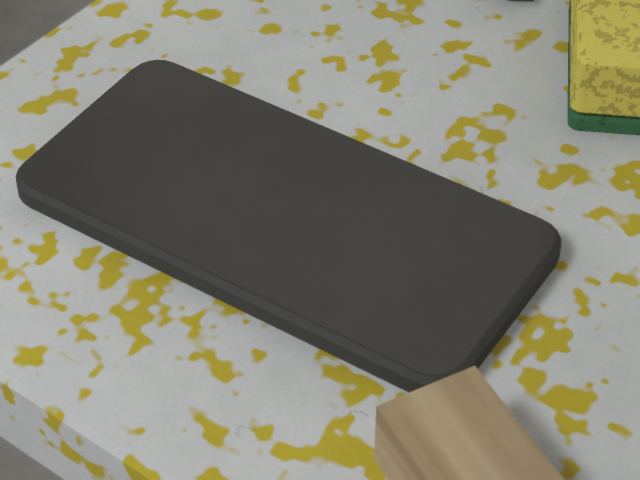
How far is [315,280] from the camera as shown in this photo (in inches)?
16.57

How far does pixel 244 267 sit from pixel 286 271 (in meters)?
0.011

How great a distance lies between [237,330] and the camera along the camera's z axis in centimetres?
41.9

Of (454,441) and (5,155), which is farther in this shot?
(5,155)

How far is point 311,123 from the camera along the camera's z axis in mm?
465

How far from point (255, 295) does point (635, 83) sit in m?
0.128

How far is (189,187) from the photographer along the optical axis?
0.446 meters

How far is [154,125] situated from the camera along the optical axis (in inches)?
18.28

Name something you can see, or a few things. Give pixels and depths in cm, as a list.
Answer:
- phone (294, 223): 43.6 cm

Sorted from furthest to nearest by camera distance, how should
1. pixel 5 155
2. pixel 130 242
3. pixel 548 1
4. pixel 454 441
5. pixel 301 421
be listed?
pixel 548 1 > pixel 5 155 > pixel 130 242 > pixel 301 421 > pixel 454 441

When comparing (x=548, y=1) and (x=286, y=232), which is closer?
(x=286, y=232)

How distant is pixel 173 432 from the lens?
0.396 metres

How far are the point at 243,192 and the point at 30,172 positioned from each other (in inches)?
2.35

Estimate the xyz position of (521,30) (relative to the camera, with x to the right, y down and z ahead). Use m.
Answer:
(0.063, -0.066, 0.510)

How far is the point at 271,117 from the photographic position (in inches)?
18.38

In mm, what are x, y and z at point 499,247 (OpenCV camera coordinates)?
(47, 2, 430)

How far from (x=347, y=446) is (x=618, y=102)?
0.140 metres

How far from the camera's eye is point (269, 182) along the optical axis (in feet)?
1.468
